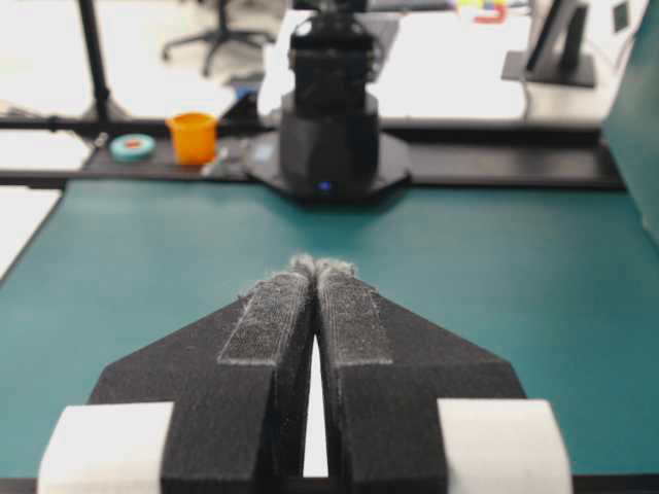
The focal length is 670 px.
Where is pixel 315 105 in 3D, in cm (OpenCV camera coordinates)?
(-1.0, -16.1, 71.4)

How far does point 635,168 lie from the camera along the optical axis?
746 millimetres

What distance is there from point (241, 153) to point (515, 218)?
0.349 meters

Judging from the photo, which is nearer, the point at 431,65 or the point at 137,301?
the point at 137,301

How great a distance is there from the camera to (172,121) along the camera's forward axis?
0.835 metres

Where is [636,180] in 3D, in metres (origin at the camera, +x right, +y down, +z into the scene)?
(0.346, -0.084, 0.742)

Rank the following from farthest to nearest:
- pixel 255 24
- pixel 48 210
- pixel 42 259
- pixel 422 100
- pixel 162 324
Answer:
pixel 255 24 > pixel 422 100 > pixel 48 210 > pixel 42 259 > pixel 162 324

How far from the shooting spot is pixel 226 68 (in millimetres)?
2528

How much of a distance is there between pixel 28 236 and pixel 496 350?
477mm

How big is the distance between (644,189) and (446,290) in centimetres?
26.9

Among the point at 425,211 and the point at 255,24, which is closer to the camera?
the point at 425,211

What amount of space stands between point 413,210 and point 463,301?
0.562 ft

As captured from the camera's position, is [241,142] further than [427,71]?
No

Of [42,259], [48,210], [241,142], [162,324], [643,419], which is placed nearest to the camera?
[643,419]

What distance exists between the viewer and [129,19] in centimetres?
305.8

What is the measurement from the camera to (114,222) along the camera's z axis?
0.718 meters

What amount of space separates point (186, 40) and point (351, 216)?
2266 mm

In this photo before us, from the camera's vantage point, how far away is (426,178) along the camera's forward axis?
0.810 metres

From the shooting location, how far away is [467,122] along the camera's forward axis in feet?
3.079

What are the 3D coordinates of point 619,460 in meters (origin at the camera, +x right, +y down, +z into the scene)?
(0.205, 0.142, 0.465)

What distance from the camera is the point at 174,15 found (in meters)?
3.143

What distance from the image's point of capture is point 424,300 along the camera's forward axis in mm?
616

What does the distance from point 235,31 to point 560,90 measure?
6.856 ft
